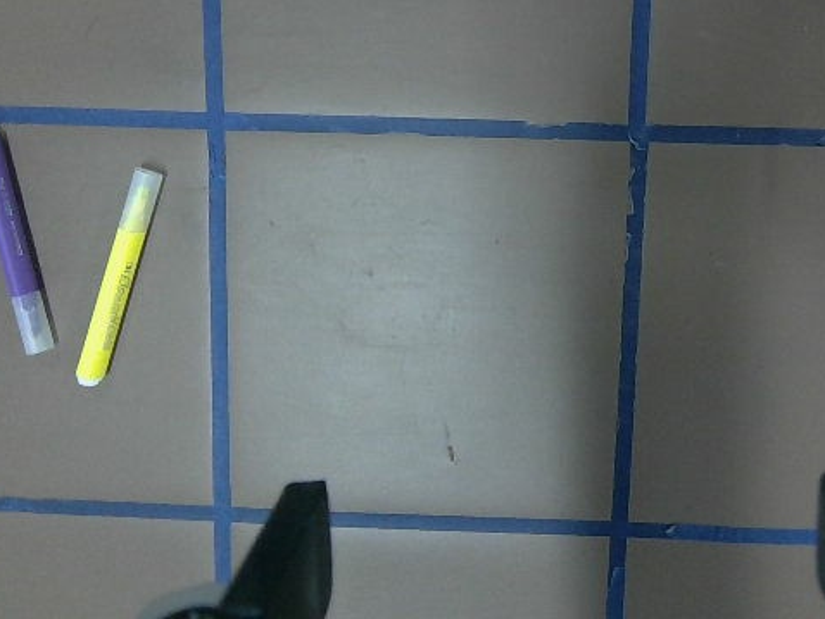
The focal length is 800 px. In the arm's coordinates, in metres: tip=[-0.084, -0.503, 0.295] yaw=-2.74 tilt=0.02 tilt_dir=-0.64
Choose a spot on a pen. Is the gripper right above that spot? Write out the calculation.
Pen: pixel (144, 192)
Going straight down, the gripper lands at: (539, 259)
Error right in the image ≈ -0.225 m
Error up in the image ≈ 0.043 m
Image right, in the arm's axes = (cos(yaw), sin(yaw)) = (cos(-2.74), sin(-2.74)) = (-0.920, -0.391)
Image up, in the arm's axes = (-sin(yaw), cos(yaw)) = (0.391, -0.920)
Move = error right * image right + error up * image up = -0.225 * (-0.920, -0.391) + 0.043 * (0.391, -0.920) = (0.224, 0.048) m
New position = tip + move = (-0.084, -0.503) + (0.224, 0.048) = (0.140, -0.455) m
Length of the move = sqrt(0.224^2 + 0.048^2) = 0.229 m
Lined up (within 0.02 m)? 0.229 >= 0.02, so no
